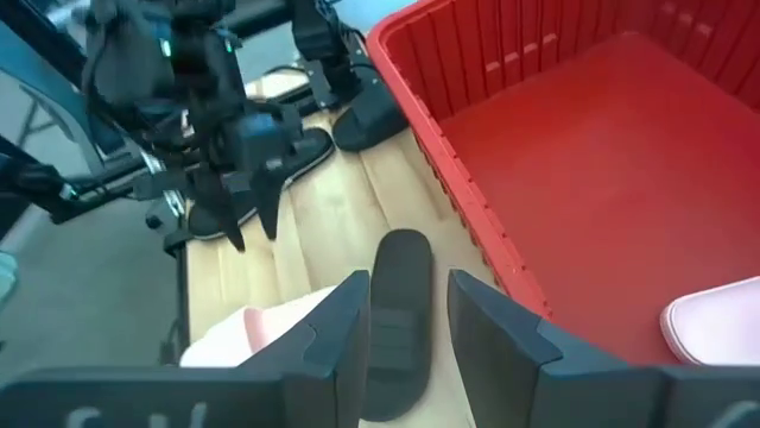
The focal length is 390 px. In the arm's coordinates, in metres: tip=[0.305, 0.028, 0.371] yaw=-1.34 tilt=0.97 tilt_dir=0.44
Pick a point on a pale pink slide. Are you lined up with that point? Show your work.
Pale pink slide: pixel (710, 319)
Spot straight below the gripper: (489, 417)
Error right in the image ≈ 0.229 m
Error up in the image ≈ 0.078 m
Image right, in the arm's axes = (cos(yaw), sin(yaw)) = (cos(-1.34), sin(-1.34)) = (0.229, -0.973)
Image up, in the arm's axes = (-sin(yaw), cos(yaw)) = (0.973, 0.229)
Move = error right × image right + error up × image up = 0.229 × (0.229, -0.973) + 0.078 × (0.973, 0.229) = (0.128, -0.205) m
Goal = tip + move = (0.305, 0.028) + (0.128, -0.205) = (0.433, -0.177) m
Length of the move = √(0.128² + (-0.205)²) = 0.242 m
Lined up (within 0.02 m)? 0.242 ≥ 0.02, so no
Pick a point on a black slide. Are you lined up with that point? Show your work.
Black slide: pixel (401, 272)
Spot straight below the gripper: (489, 417)
Error right in the image ≈ -0.083 m
Error up in the image ≈ 0.165 m
Image right, in the arm's axes = (cos(yaw), sin(yaw)) = (cos(-1.34), sin(-1.34)) = (0.229, -0.973)
Image up, in the arm's axes = (-sin(yaw), cos(yaw)) = (0.973, 0.229)
Move = error right × image right + error up × image up = -0.083 × (0.229, -0.973) + 0.165 × (0.973, 0.229) = (0.142, 0.119) m
Goal = tip + move = (0.305, 0.028) + (0.142, 0.119) = (0.447, 0.147) m
Length of the move = √(0.142² + 0.119²) = 0.185 m
Lined up (within 0.02 m)? 0.185 ≥ 0.02, so no
